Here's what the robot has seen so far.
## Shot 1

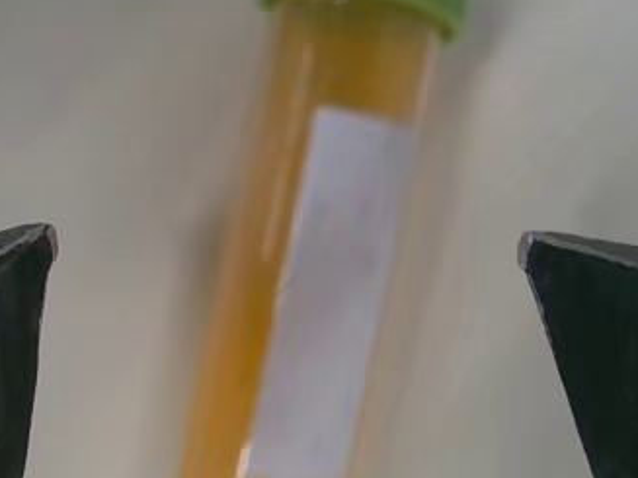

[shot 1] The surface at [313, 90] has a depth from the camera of 12.8cm.
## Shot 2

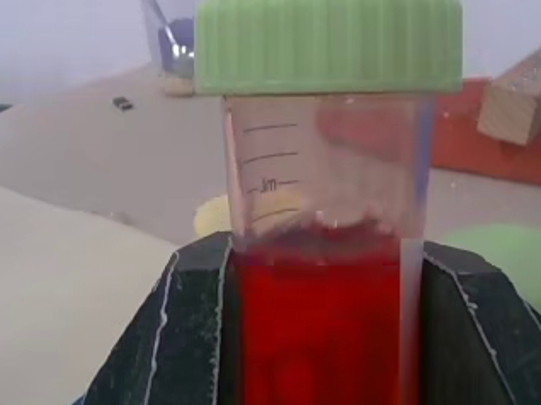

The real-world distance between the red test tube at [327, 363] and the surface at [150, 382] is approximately 2.7cm.
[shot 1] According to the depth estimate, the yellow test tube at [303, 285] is 12.9cm from the camera.
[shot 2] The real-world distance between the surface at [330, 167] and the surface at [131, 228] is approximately 38.7cm.
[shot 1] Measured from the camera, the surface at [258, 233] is 12.9cm away.
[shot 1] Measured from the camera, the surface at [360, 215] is 13.1cm away.
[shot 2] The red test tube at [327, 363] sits 8.3cm from the camera.
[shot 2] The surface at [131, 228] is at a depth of 45.2cm.
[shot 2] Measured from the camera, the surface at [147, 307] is 7.4cm away.
